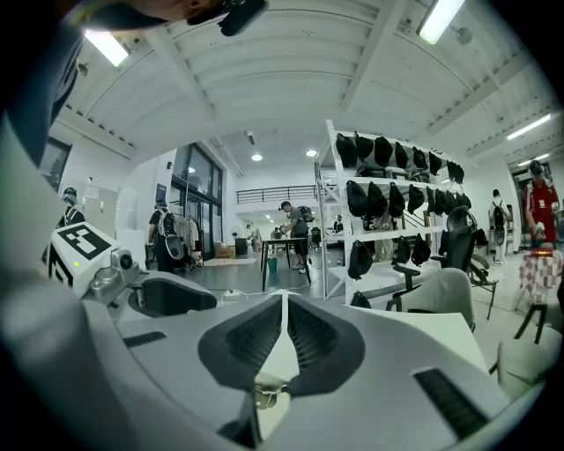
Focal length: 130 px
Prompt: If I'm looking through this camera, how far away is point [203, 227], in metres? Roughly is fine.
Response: 4.80m

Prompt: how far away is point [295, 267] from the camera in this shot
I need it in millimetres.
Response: 3154mm

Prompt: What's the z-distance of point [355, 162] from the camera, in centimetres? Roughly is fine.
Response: 90cm

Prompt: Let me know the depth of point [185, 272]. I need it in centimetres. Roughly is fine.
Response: 292cm

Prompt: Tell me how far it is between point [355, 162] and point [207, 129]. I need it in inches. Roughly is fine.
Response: 83in

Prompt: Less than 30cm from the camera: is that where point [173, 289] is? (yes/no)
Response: Yes

